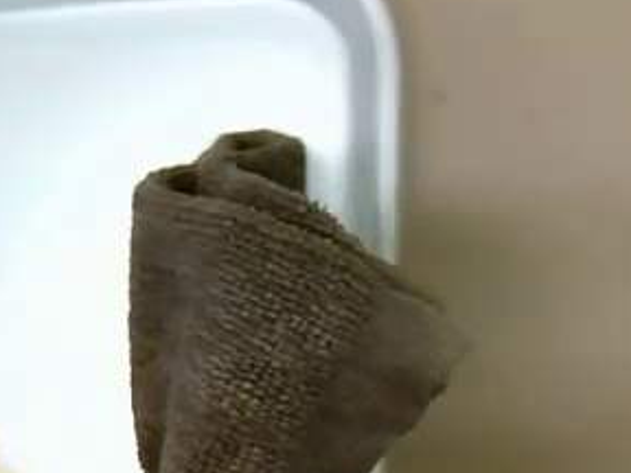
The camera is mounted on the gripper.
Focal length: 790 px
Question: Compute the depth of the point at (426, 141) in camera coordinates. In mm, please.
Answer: 272

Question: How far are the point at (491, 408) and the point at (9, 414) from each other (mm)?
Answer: 174

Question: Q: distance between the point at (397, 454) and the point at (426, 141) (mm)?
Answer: 107

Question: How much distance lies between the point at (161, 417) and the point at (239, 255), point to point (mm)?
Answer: 32

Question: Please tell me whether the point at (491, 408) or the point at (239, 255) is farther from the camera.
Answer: point at (491, 408)

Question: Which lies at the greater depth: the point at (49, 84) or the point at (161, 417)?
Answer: point at (49, 84)

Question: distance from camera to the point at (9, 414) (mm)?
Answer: 276

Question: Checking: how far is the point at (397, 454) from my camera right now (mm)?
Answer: 267

